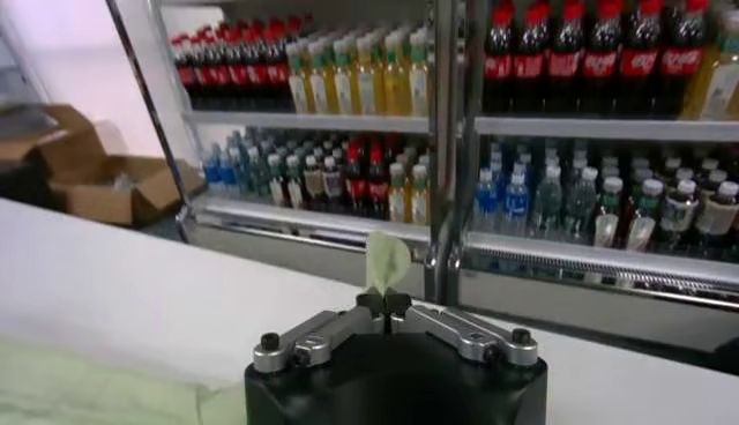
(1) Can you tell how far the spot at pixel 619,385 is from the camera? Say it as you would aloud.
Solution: twenty-six centimetres
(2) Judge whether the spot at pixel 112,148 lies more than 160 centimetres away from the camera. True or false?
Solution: true
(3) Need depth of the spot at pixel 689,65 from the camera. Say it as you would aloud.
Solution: seventy-five centimetres
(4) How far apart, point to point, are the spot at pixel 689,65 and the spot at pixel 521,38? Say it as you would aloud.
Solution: thirty-three centimetres
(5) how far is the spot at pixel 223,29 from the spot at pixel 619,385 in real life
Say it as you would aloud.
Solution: one hundred forty-two centimetres
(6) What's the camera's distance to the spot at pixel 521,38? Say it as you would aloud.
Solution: eighty-five centimetres
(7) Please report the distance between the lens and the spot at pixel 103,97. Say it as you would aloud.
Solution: two hundred thirty centimetres
